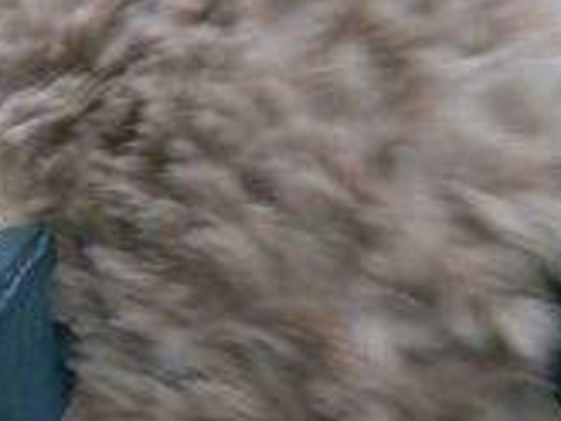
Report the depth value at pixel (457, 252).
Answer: 95 millimeters
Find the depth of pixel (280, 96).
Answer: 94 millimeters
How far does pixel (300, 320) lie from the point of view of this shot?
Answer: 93 millimeters
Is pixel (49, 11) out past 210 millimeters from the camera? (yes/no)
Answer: No
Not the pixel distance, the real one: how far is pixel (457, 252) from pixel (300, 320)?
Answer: 22 millimeters
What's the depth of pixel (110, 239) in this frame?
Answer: 97 millimeters
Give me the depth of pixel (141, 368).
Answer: 95 millimeters
